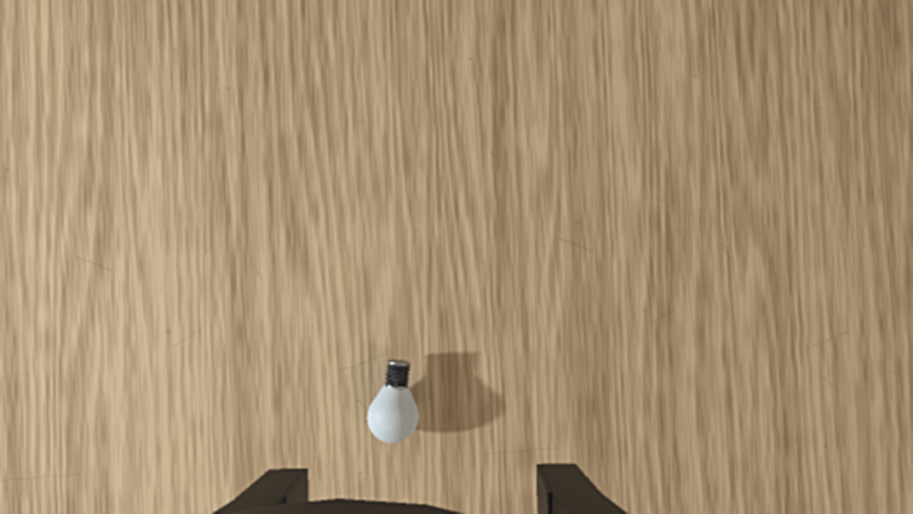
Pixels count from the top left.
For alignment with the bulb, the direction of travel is left.
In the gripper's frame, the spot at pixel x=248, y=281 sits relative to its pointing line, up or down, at 53 millimeters up.
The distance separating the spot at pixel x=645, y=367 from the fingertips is 172 millimeters.
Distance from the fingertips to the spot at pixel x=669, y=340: 182 millimeters.
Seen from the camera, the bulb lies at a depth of 257 millimeters.
